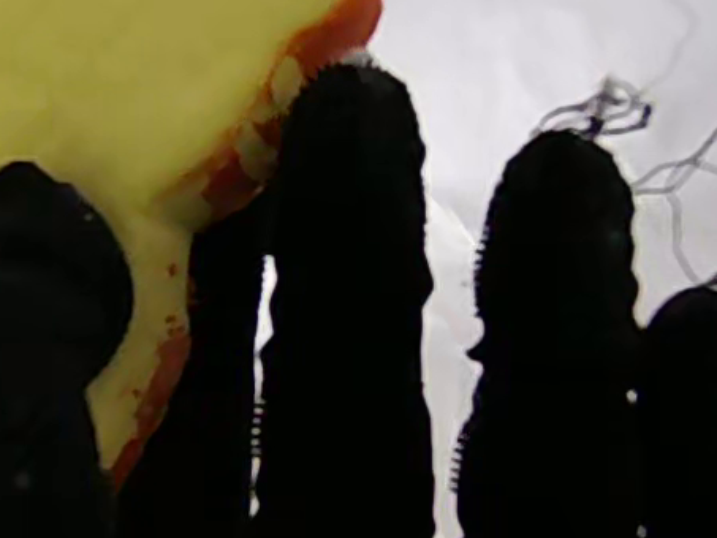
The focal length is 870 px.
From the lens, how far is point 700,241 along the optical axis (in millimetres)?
744

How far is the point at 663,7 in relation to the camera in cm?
72.6

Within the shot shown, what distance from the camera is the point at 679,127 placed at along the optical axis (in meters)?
0.75

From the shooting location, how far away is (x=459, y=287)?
84.8cm

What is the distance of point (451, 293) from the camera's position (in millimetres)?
853

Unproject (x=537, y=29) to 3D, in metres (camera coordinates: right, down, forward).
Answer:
(0.155, -0.208, 0.761)

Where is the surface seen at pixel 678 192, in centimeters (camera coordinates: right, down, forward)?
(27.8, -6.6, 76.1)

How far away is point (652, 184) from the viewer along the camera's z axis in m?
0.77

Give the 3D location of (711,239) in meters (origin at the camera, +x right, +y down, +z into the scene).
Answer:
(0.298, -0.024, 0.739)

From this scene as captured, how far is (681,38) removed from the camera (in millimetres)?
731

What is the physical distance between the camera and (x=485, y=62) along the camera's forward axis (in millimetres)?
784

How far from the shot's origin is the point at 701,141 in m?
0.75
